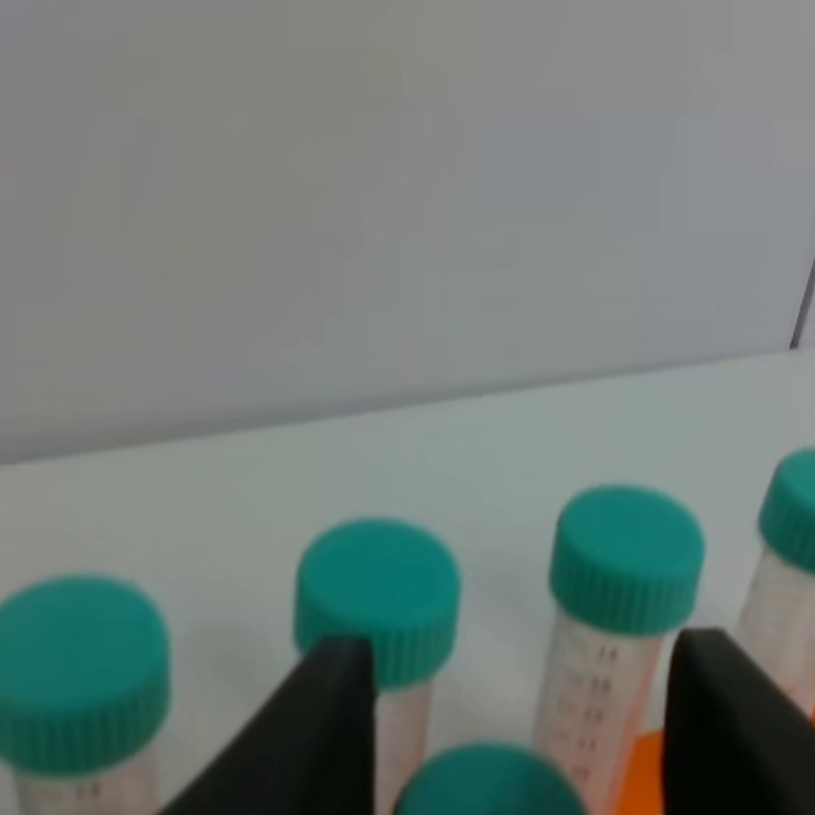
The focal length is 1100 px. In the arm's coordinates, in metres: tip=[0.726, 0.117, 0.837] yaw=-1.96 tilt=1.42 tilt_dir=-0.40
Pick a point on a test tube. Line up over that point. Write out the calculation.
Test tube: at (490, 808)
Spot straight below the gripper: below the picture
Error right in the picture ≈ -0.007 m
Error up in the picture ≈ -0.029 m (measured in the arm's xy plane; from this camera angle, the point appears above the landing spot)
Picture right, in the arm's axes = (cos(yaw), sin(yaw)) = (cos(-1.96), sin(-1.96)) = (-0.379, -0.925)
Picture up, in the arm's axes = (-sin(yaw), cos(yaw)) = (0.925, -0.379)
Move = error right · picture right + error up · picture up = -0.007 · (-0.379, -0.925) + (-0.029) · (0.925, -0.379) = (-0.024, 0.017) m
Target = tip + move = (0.726, 0.117) + (-0.024, 0.017) = (0.702, 0.134) m
Distance to move = √((-0.024)² + 0.017²) = 0.029 m
Already lined up (within 0.02 m)? 0.029 ≥ 0.02, so no
